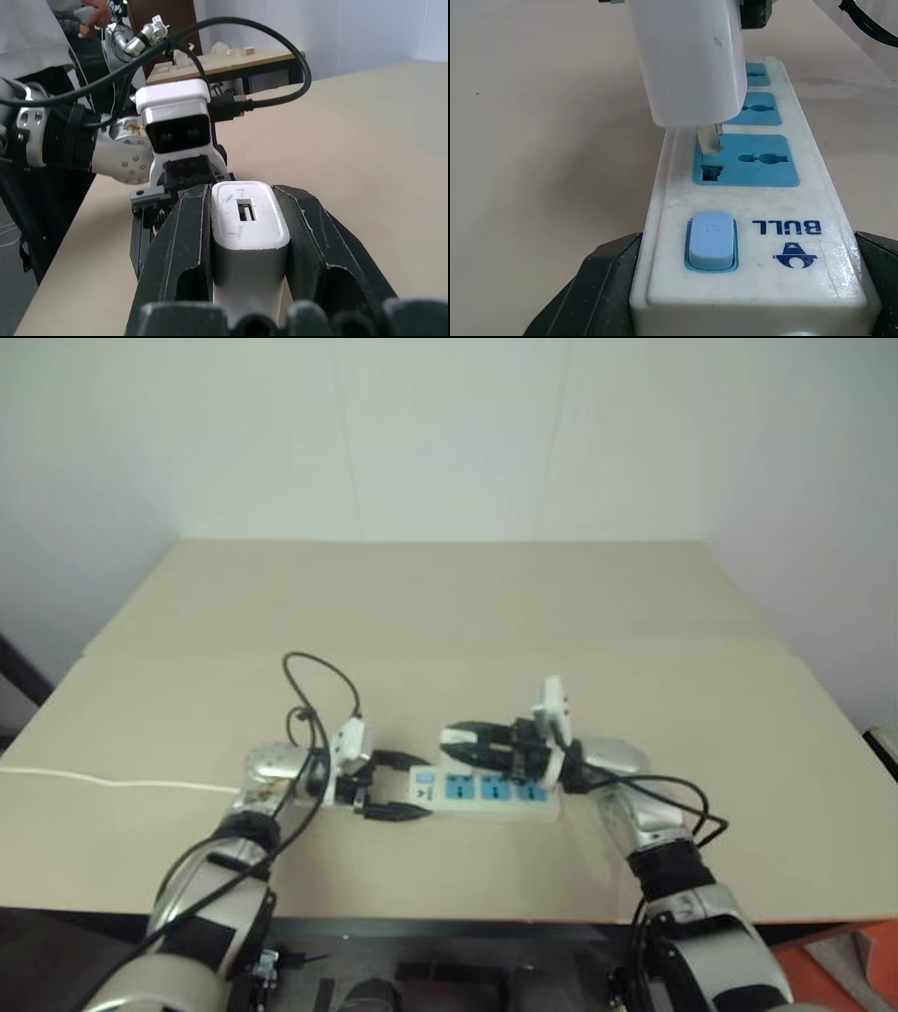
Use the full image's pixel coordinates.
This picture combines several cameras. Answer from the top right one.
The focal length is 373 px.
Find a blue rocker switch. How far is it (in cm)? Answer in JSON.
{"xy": [711, 241], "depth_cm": 9.0}
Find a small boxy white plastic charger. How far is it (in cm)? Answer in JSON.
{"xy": [687, 54], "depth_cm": 7.9}
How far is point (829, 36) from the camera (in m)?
0.346
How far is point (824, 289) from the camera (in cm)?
8.2
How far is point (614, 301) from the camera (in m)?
0.075
